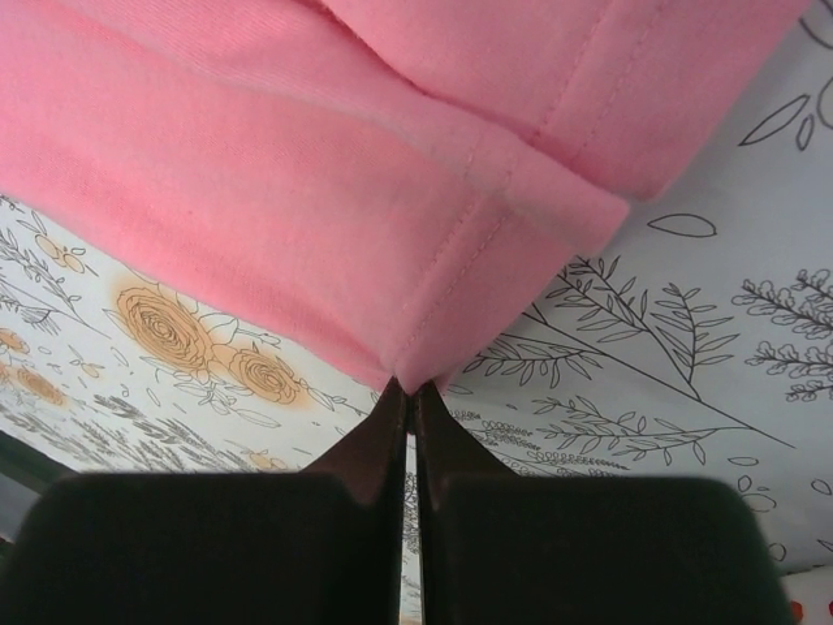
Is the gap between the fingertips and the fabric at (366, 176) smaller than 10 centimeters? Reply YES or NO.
YES.
